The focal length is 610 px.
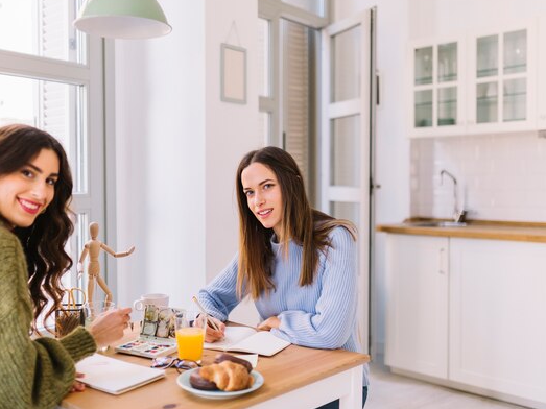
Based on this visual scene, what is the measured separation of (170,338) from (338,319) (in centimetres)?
48

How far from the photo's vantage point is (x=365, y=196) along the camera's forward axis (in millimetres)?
3734

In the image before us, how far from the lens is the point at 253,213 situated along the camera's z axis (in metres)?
2.06

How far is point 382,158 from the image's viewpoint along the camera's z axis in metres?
4.26

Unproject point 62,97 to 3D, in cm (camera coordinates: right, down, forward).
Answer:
(-106, -54, 302)

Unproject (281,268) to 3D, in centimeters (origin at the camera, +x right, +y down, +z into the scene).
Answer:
(3, 21, 200)

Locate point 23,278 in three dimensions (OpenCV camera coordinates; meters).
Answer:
(-0.50, 0.15, 1.20)

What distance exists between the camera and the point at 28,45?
9.39ft

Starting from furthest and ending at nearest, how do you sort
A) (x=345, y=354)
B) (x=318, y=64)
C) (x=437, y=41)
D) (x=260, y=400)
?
(x=318, y=64), (x=437, y=41), (x=345, y=354), (x=260, y=400)

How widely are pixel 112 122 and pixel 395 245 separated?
1813 mm

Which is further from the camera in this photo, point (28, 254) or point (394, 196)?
point (394, 196)

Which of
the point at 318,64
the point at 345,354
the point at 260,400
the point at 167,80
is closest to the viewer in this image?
the point at 260,400

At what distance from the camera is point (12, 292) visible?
45.5 inches

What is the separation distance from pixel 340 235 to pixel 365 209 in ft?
6.24

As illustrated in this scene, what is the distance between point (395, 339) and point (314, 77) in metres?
1.97

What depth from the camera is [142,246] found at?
3.28 m

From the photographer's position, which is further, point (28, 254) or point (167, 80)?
point (167, 80)

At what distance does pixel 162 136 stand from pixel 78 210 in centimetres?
57

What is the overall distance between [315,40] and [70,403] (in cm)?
369

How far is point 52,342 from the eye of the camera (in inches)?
50.7

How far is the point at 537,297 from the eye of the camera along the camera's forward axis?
3.15 meters

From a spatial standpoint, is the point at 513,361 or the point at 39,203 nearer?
the point at 39,203

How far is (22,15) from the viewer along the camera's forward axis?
2.83m
